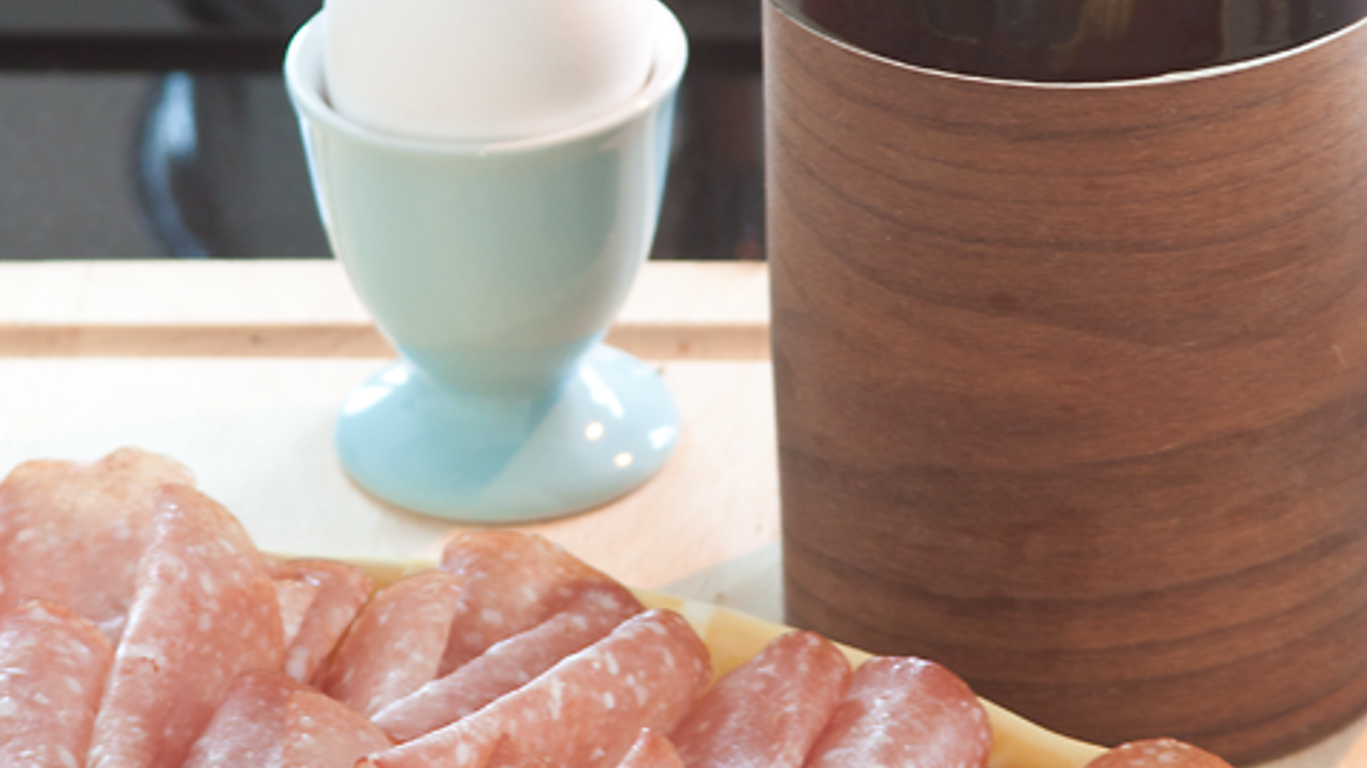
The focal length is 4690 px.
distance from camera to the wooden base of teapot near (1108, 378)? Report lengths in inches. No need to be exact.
22 inches

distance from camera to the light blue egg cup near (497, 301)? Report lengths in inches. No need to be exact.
25 inches

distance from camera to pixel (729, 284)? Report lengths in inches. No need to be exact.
28 inches

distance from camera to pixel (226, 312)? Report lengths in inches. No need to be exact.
28 inches

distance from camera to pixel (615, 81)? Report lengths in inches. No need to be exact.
25 inches

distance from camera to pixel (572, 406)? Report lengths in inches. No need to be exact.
26 inches

